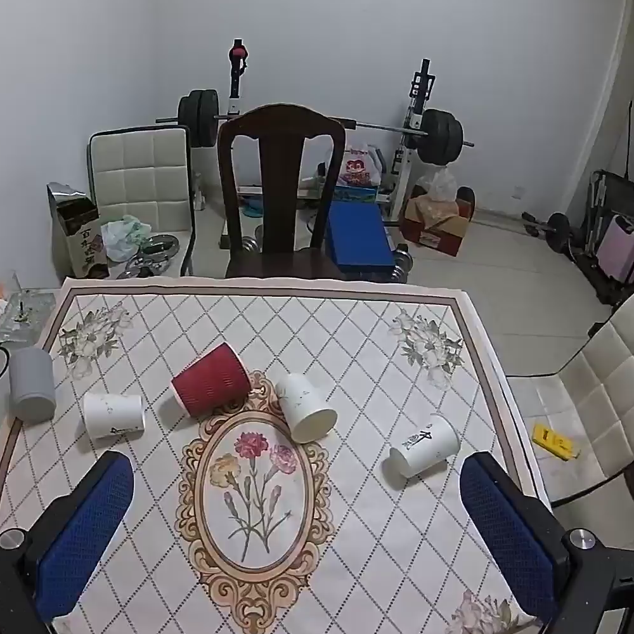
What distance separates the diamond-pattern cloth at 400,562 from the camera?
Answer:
I'd estimate 45.7 centimeters.
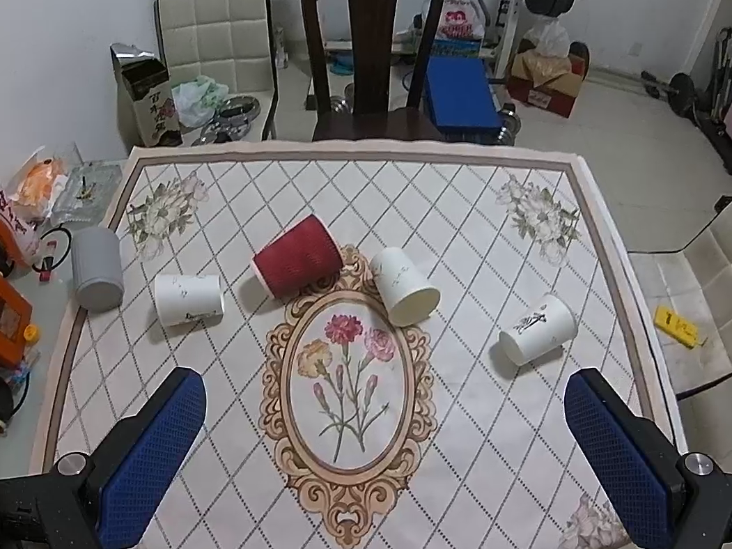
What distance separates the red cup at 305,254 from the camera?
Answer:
I'd estimate 54.6 centimeters.
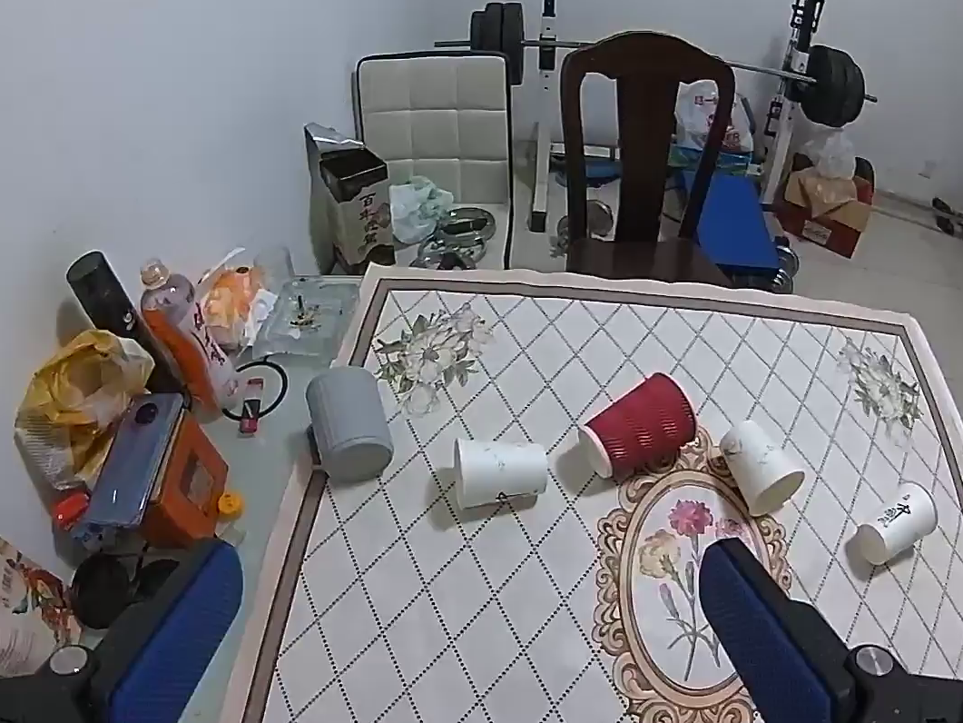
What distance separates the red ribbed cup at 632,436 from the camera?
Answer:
I'd estimate 55.0 centimeters.
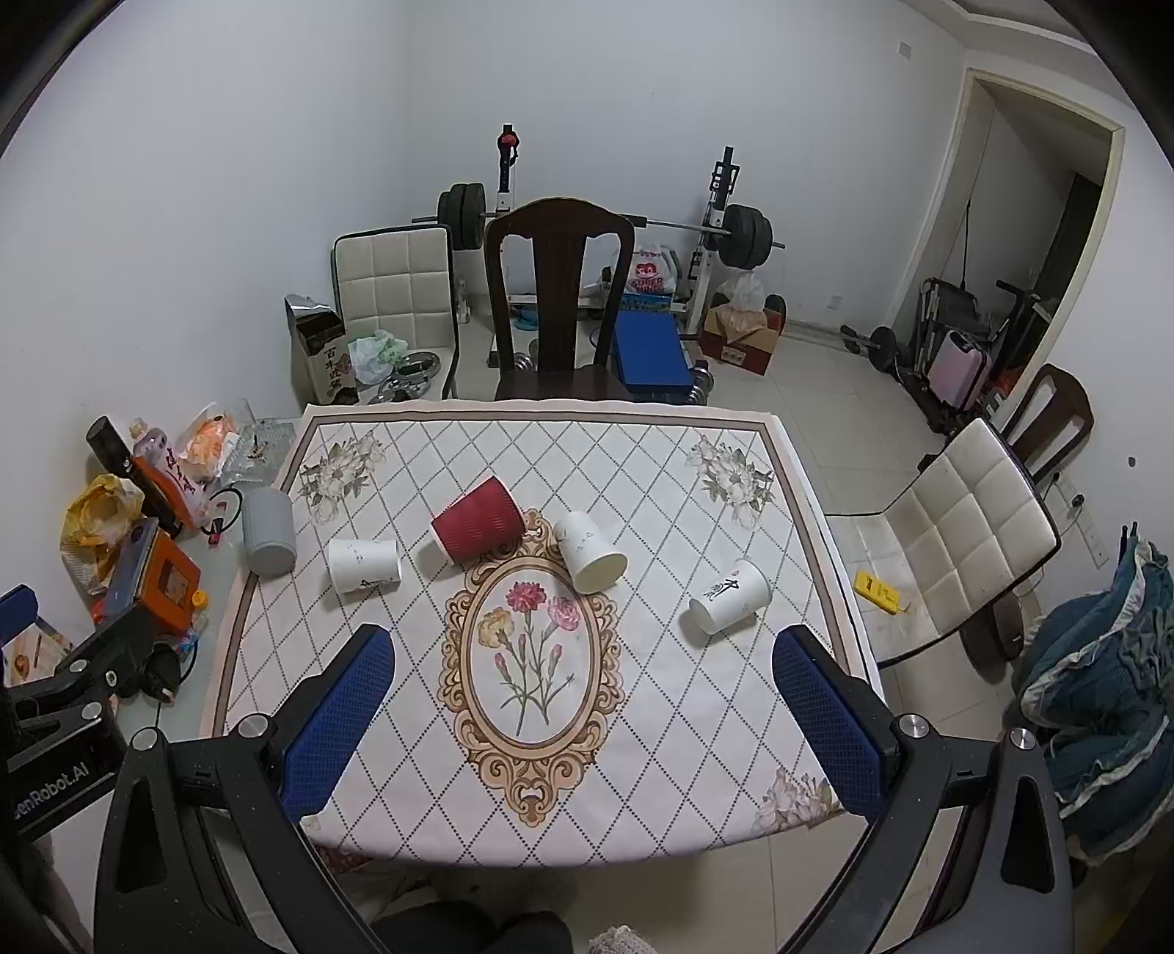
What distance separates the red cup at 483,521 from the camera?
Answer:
I'd estimate 54.8 centimeters.
